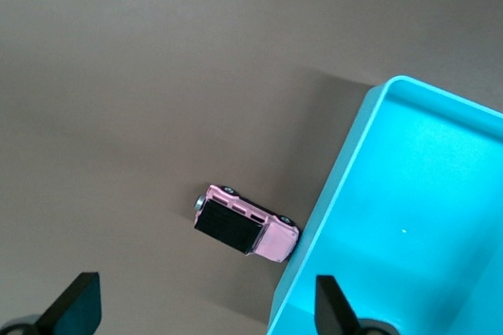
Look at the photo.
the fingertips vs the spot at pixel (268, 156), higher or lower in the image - lower
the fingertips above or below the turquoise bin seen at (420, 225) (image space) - below
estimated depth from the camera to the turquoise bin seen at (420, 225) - 446 mm
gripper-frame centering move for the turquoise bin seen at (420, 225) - right 241 mm, down 66 mm
